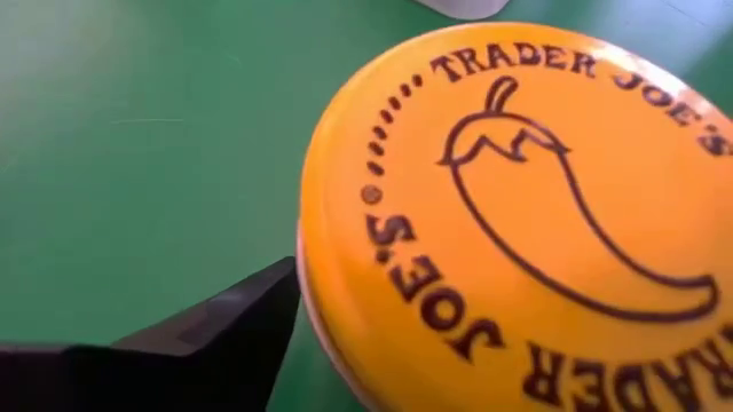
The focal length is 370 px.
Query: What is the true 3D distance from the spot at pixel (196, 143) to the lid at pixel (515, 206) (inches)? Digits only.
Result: 5.7
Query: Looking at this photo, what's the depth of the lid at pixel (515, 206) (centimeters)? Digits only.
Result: 6.3
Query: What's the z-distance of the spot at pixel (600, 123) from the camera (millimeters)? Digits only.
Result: 70
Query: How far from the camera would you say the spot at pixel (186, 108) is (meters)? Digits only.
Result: 0.170
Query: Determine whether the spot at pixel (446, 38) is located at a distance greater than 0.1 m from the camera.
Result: no
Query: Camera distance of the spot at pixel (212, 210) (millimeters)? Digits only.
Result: 149
